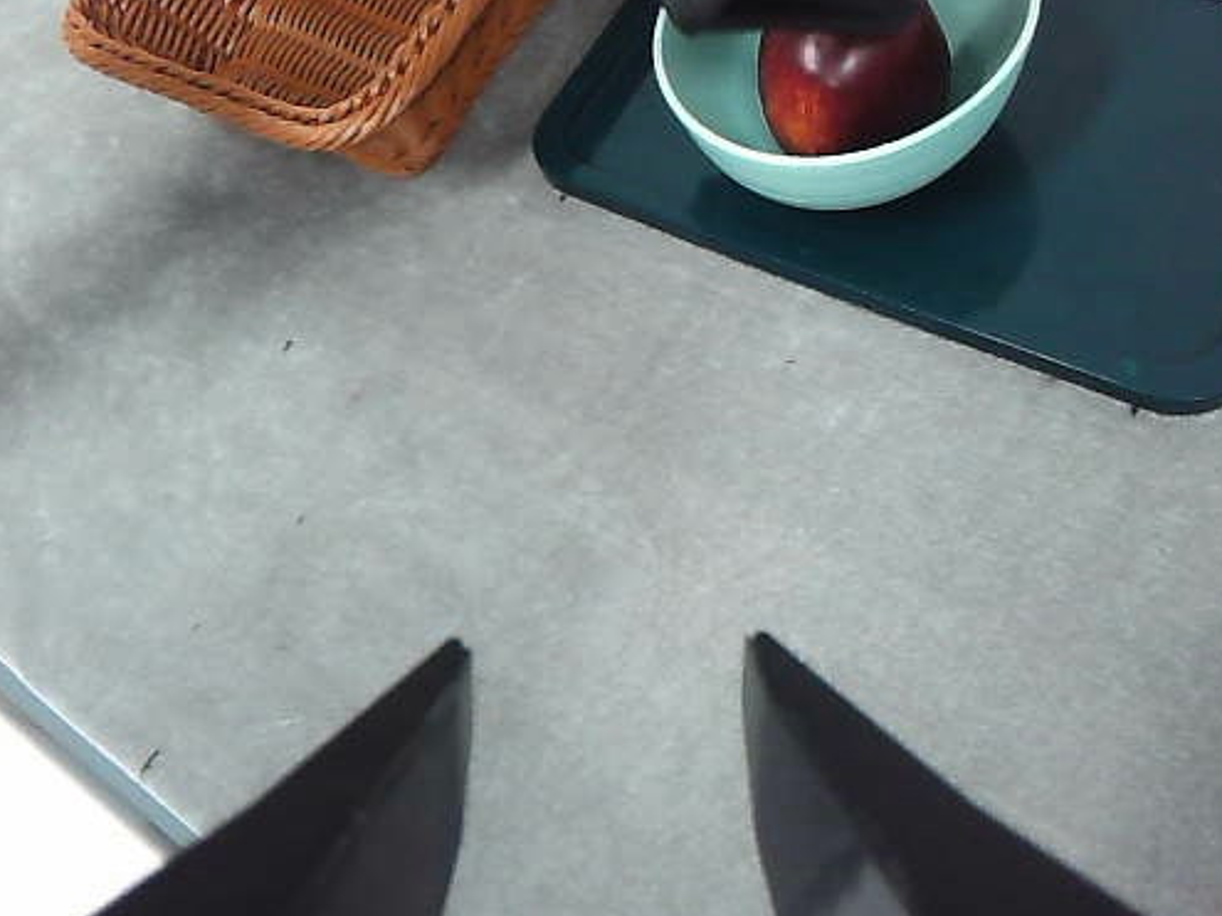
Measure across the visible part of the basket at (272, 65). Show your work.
Real size ≈ 20.0 cm
Edges: (65, 25), (531, 21)
Size in the image = √((531 - 65)² + (25 - 21)²) = 466 px
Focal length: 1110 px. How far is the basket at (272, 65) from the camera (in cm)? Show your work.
Distance = focal length × real size / size in the image = 1110 × 20.0 / 466 = 47.6 cm
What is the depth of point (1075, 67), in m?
0.38
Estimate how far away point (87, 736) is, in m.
0.38
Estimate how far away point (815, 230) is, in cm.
38.5
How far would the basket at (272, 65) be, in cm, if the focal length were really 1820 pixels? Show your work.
Distance = focal length × real size / size in the image = 1820 × 20.0 / 466 = 78.1 cm
